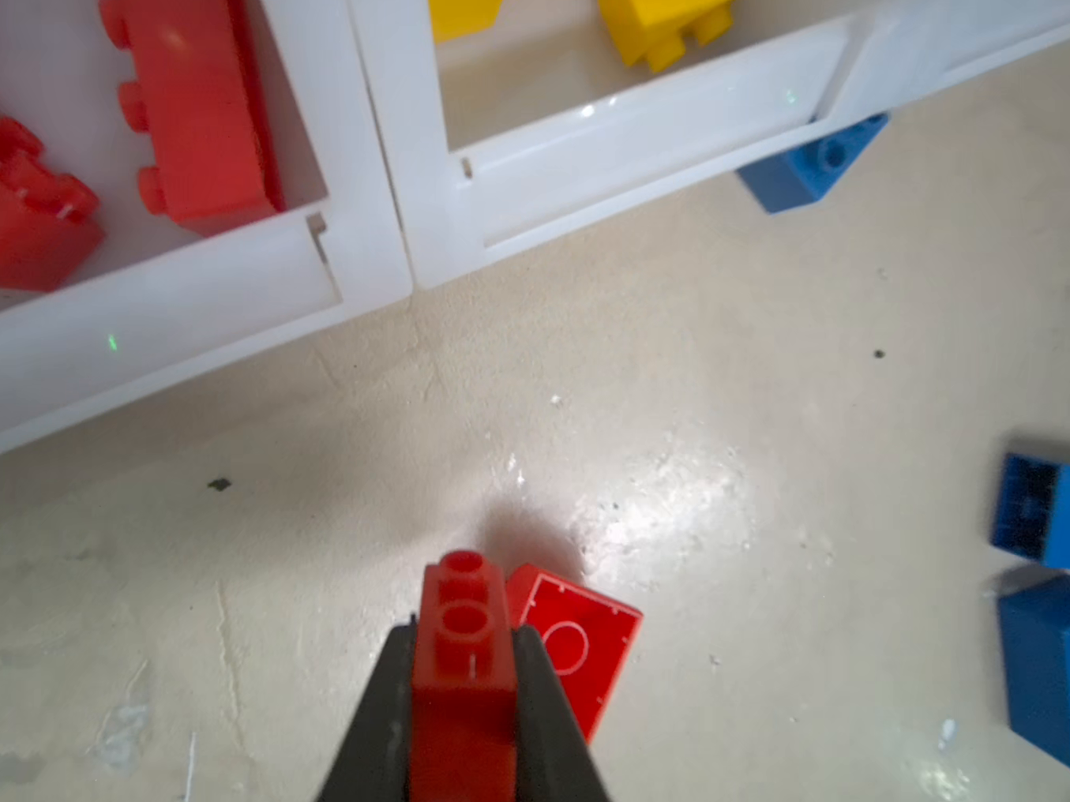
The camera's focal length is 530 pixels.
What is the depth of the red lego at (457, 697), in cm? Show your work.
Real size ≈ 1.5 cm
Edge pixels: (412, 697), (517, 699)
Apparent size = √((517 − 412)² + (699 − 697)²) = 105 px
Distance = focal length × real size / apparent size = 530 × 1.5 / 105 = 7.6 cm
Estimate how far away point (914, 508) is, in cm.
17.6
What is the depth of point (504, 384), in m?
0.15
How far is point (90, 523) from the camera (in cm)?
13.7
